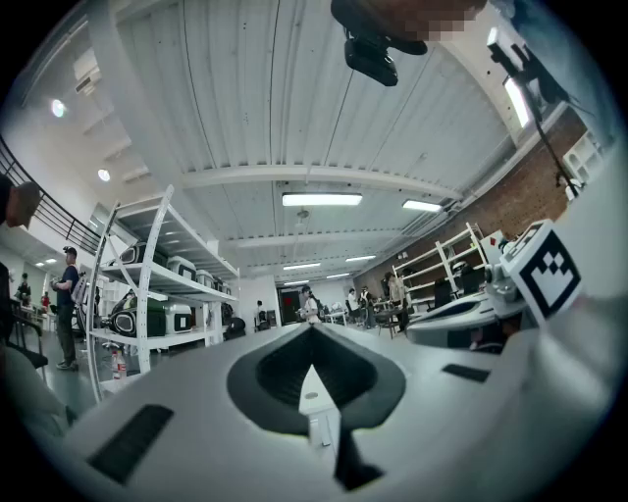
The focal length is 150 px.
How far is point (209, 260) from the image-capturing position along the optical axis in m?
1.623

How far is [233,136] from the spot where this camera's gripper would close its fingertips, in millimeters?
1919

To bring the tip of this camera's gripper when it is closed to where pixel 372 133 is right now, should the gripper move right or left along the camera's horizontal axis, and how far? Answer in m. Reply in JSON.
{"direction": "right", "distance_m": 0.761}

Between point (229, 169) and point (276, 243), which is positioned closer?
point (229, 169)

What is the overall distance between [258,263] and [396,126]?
4745 mm

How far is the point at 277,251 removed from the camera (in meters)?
4.131

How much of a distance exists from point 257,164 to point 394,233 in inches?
158.84

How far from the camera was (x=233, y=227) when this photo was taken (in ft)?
9.156

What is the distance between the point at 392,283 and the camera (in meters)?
3.396

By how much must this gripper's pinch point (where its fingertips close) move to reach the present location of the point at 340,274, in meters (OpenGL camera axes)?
(1.206, -0.802, -5.444)

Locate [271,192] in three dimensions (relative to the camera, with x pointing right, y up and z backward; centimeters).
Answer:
(-58.5, 91.7, -215.8)

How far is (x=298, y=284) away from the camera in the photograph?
229.03 inches

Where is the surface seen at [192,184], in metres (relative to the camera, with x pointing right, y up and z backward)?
(-1.434, 0.829, -1.452)

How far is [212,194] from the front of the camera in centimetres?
191.4

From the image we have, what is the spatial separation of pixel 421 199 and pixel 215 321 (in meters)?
4.759

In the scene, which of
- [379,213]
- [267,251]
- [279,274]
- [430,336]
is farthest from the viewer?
[279,274]

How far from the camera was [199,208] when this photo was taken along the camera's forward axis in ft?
6.786

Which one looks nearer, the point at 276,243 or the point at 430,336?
the point at 430,336

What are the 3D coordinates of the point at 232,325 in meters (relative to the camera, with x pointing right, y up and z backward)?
(-0.901, -0.859, -1.513)

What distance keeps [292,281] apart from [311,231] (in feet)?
8.789

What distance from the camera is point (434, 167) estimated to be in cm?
191.0

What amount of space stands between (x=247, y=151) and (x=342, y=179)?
1256 mm

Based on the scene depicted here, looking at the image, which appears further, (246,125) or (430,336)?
(246,125)

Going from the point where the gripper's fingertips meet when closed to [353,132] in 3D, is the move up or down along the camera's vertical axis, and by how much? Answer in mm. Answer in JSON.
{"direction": "up", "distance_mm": 1458}

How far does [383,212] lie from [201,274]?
3.513m

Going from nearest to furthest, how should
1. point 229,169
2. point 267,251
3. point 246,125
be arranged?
point 246,125, point 229,169, point 267,251

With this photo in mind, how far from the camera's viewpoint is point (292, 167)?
1721mm
